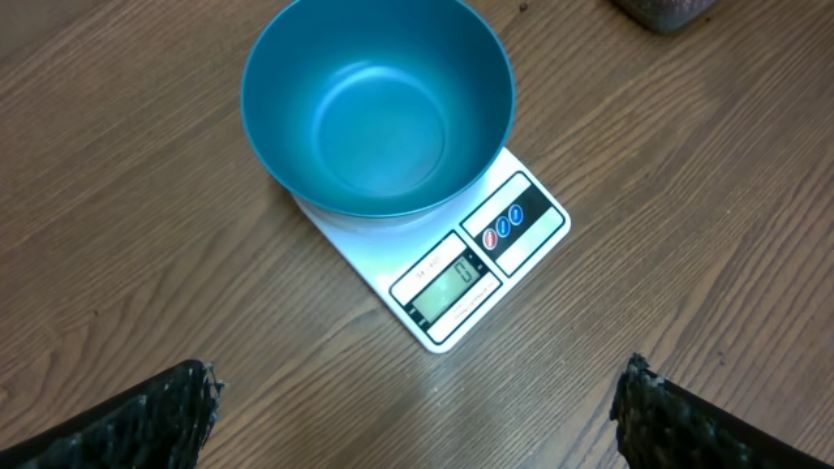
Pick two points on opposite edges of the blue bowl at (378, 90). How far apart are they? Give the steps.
Physical span ≈ 16.3 cm
Edge pixels: (243, 108), (514, 108)
Apparent span = 514 − 243 = 271 px
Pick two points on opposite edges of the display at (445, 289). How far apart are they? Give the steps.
Physical span ≈ 5.0 cm
Edge pixels: (421, 312), (471, 266)
Apparent span = √((471 − 421)² + (312 − 266)²) = 68 px
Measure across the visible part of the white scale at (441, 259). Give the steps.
Physical span ≈ 14.9 cm
Edge pixels: (367, 281), (510, 154)
Apparent span = √((510 − 367)² + (281 − 154)²) = 191 px
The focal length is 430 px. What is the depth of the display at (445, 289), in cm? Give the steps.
Depth = focal length × physical span / apparent span = 430 × 5.0 / 68 = 31.6 cm
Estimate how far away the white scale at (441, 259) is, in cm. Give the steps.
Depth = focal length × physical span / apparent span = 430 × 14.9 / 191 = 33.5 cm
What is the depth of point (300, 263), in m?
0.329
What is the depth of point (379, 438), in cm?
29.8
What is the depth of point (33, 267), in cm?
32.0
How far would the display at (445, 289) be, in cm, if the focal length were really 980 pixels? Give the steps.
Depth = focal length × physical span / apparent span = 980 × 5.0 / 68 = 72.1 cm
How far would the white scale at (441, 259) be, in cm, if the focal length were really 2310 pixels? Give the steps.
Depth = focal length × physical span / apparent span = 2310 × 14.9 / 191 = 180.2 cm
